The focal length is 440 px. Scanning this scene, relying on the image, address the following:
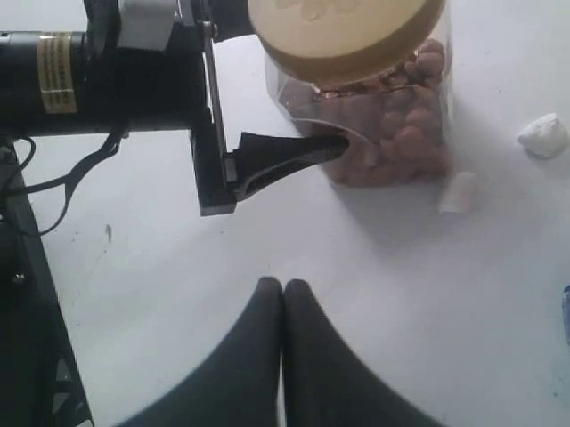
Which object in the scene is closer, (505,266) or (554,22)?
(505,266)

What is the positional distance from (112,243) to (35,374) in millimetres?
135

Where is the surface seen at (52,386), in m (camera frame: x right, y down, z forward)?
(-0.211, 0.175, 0.404)

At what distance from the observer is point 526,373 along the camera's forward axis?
0.836 ft

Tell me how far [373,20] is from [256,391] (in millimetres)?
159

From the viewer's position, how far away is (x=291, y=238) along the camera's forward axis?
13.25 inches

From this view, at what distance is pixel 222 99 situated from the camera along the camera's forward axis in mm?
412

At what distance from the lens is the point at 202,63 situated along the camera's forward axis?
8.78 inches

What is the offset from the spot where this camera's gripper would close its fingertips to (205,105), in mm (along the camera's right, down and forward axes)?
(-40, -79, 109)

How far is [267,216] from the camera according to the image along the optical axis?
1.150ft

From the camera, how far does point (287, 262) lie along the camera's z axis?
1.085ft

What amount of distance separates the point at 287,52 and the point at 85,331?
0.999ft

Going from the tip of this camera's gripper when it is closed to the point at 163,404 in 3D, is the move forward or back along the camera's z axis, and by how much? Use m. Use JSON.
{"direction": "back", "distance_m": 0.057}

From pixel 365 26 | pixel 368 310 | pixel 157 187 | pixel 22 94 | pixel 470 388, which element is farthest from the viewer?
pixel 157 187

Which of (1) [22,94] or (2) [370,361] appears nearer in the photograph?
(1) [22,94]

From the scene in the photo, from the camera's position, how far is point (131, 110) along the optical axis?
22.3cm

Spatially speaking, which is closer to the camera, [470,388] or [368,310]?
[470,388]

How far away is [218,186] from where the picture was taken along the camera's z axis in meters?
0.23

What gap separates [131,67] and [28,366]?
320mm

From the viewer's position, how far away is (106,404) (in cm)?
34.2

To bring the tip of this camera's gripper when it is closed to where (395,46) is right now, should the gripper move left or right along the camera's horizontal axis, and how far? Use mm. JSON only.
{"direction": "right", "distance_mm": 47}

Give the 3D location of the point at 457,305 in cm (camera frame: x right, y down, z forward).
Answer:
(11.0, 7.0, 28.0)

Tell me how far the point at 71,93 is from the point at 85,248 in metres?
0.23

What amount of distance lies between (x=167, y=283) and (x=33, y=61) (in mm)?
206

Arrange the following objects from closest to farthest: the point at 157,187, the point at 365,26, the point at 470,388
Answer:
the point at 365,26, the point at 470,388, the point at 157,187

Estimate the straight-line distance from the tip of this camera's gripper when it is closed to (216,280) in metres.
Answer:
0.23

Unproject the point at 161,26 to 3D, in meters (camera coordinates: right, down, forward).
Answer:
(-0.056, -0.077, 0.202)
